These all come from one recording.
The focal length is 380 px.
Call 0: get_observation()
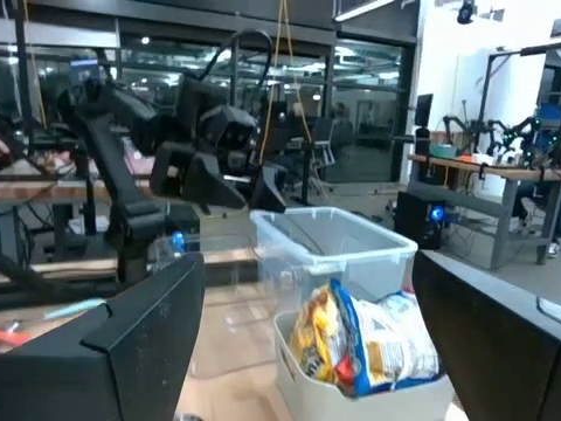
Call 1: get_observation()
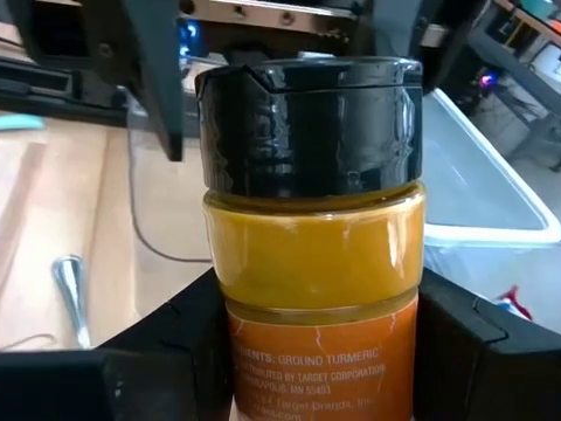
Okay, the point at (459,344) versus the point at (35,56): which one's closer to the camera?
the point at (459,344)
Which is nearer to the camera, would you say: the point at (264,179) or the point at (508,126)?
the point at (264,179)
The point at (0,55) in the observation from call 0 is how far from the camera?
3.94 meters
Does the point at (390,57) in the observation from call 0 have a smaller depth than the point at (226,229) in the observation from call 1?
no
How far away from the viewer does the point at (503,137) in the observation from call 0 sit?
3.52 meters
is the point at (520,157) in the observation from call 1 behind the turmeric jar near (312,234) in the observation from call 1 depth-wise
yes
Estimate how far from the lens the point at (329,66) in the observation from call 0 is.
5.28 meters
